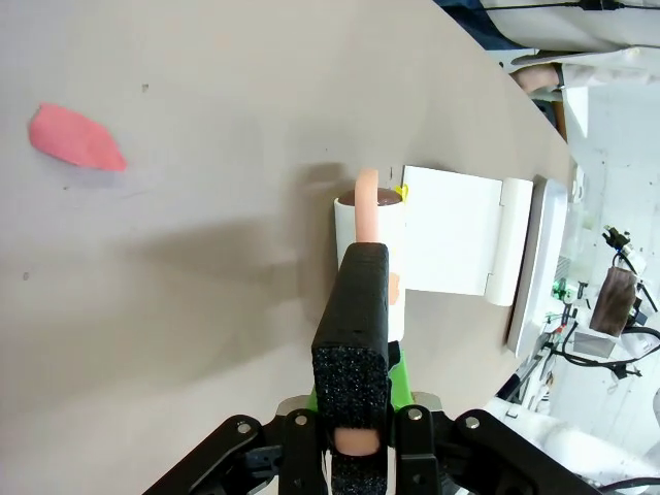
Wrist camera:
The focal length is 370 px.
Prompt: As seen in the photo, which lies farther from the camera: the spot at (129, 76) or the spot at (460, 250)?
Response: spot at (460, 250)

Prompt: As seen in the photo, which lies farther from the camera: the spot at (47, 340) or the spot at (516, 23)?
Response: spot at (516, 23)

Prompt: As seen in the photo, which lies farther from the camera: the spot at (26, 321) or the spot at (103, 312)?
Response: spot at (103, 312)

Prompt: How far from the camera would you say the spot at (90, 299) is in centimeters? Number only.
Response: 14.4

